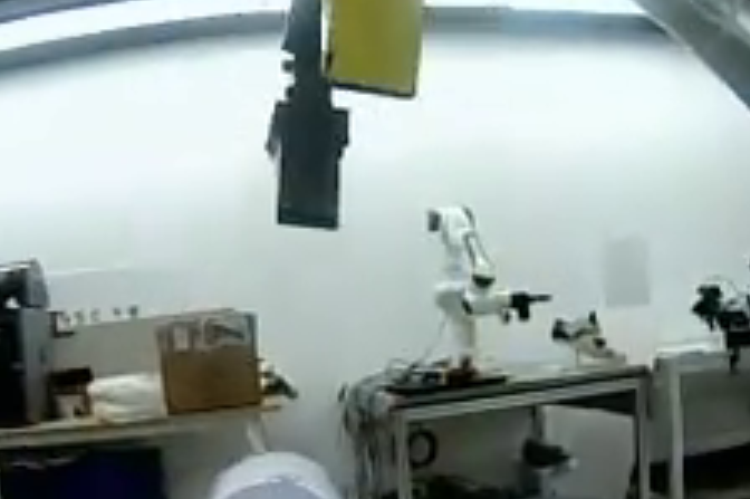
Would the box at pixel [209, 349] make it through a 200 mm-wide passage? no
